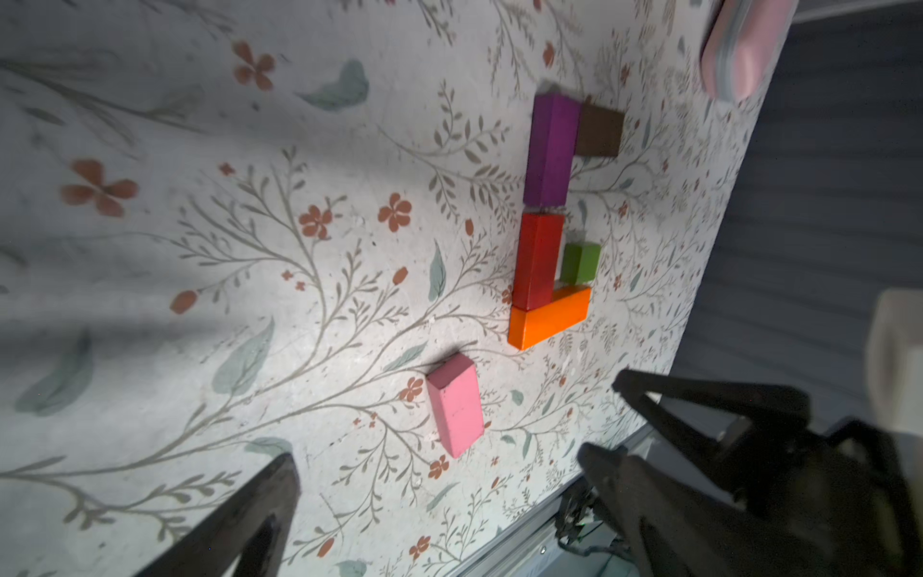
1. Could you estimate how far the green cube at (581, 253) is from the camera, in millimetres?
The green cube at (581, 253) sits about 247 millimetres away.
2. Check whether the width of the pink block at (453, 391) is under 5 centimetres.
yep
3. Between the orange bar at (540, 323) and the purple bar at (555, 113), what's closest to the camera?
The purple bar, it seems.
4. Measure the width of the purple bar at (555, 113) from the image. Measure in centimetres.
Around 2.9 centimetres, I'd say.
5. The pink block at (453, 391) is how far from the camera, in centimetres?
Looks like 18.7 centimetres.
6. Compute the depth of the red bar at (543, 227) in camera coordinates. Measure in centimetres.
Roughly 20.3 centimetres from the viewpoint.
